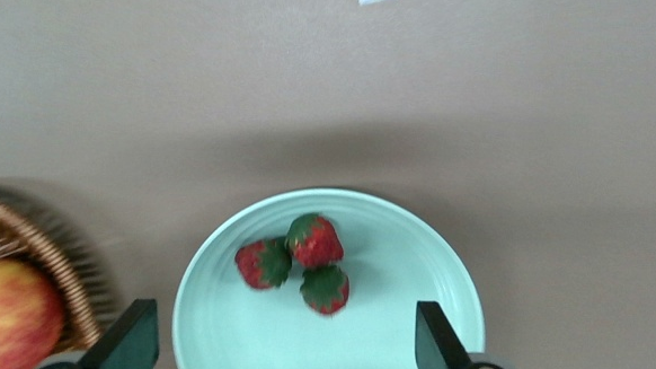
How far sideways must you move the gripper to be aligned with the apple at <8, 309>?
A) 17 cm to the right
B) 17 cm to the left
Answer: B
How far does the strawberry at <263, 261> sit from the gripper fingertips?
A) 20 cm
B) 10 cm
Answer: B
Test item: indicate whether the plain mint-green plate at <253, 349> is located left or right of the gripper.
A) left
B) right
Answer: A
